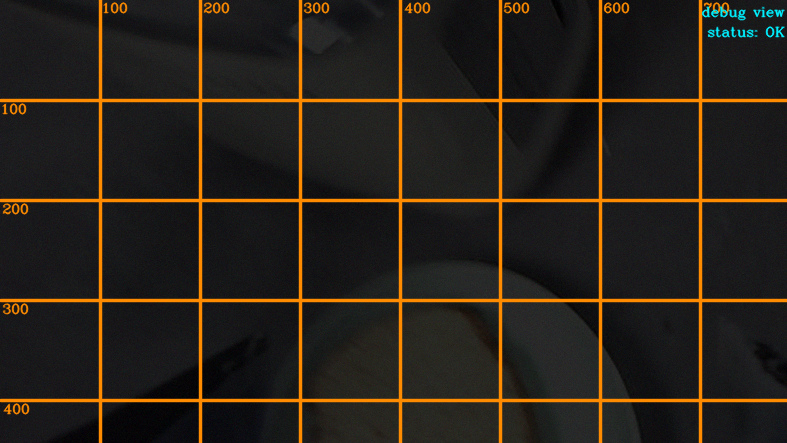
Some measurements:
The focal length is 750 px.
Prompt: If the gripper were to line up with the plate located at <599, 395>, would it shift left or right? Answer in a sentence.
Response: The answer is right.

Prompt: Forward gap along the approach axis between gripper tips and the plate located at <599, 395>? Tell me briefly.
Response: 18.5 cm or so.

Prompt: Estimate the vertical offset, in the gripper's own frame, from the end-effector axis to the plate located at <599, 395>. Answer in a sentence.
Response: Nudge it 13.9 cm down.

